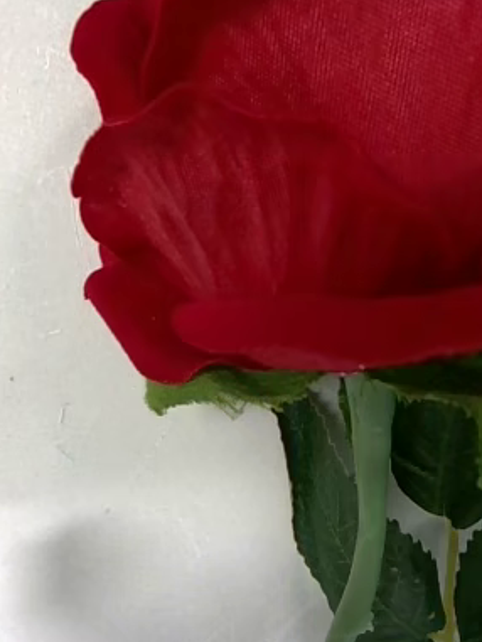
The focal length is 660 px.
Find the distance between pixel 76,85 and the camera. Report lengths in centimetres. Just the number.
12.0
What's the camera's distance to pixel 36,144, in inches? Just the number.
4.8
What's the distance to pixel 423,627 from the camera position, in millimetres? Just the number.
116
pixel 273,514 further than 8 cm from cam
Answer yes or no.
Yes
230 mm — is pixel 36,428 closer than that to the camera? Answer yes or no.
Yes
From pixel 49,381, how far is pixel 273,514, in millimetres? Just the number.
52
